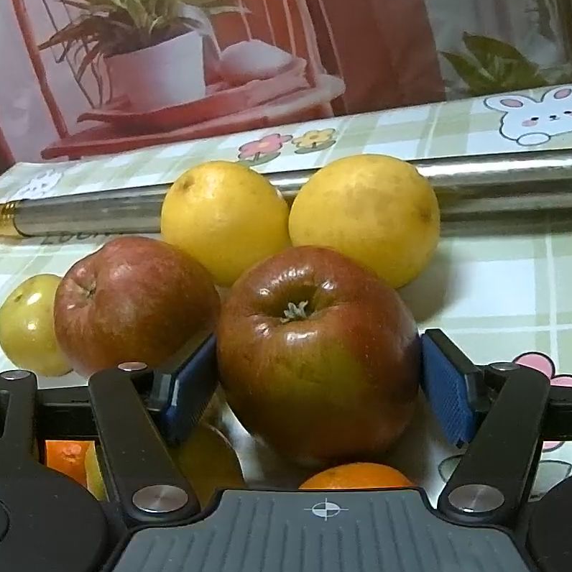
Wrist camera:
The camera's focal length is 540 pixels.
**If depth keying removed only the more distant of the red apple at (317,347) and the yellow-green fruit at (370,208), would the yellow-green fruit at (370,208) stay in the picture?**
No.

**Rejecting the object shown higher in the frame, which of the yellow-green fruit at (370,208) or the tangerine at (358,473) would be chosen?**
The tangerine.

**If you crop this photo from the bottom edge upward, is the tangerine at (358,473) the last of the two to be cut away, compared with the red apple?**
No.

